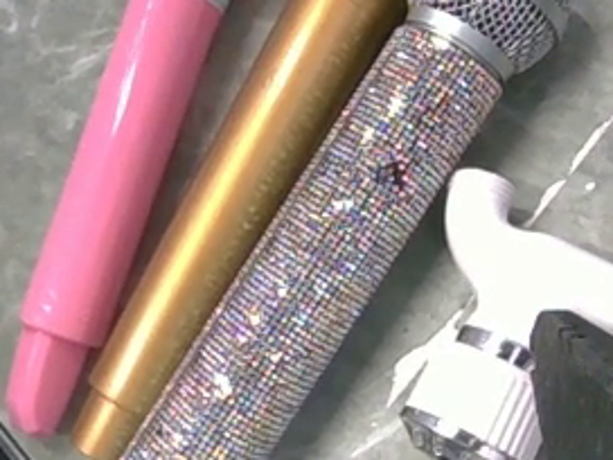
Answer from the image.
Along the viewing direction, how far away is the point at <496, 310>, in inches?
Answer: Around 10.9 in
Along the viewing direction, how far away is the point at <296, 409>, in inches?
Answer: Around 11.8 in
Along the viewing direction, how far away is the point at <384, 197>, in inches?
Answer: Around 11.5 in
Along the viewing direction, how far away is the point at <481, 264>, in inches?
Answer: Around 11.3 in
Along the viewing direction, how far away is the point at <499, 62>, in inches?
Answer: Around 11.7 in
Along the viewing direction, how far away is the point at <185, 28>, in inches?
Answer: Around 13.8 in
